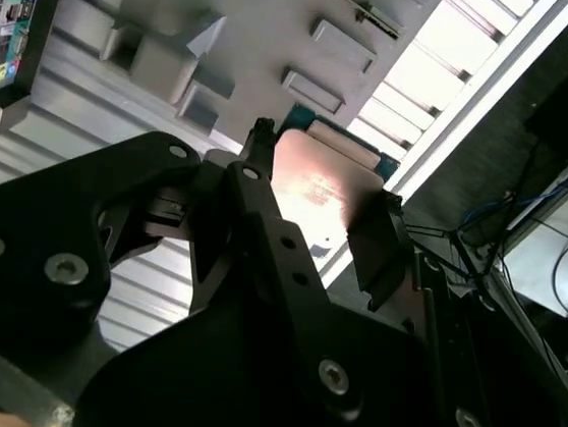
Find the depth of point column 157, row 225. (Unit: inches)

4.1 in, roughly.

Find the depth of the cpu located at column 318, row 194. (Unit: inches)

5.8 in, roughly.

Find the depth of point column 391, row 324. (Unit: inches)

3.5 in, roughly.

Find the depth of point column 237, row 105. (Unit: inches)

14.5 in, roughly.

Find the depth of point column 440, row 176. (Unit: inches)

54.0 in, roughly.

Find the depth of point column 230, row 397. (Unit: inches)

2.4 in, roughly.

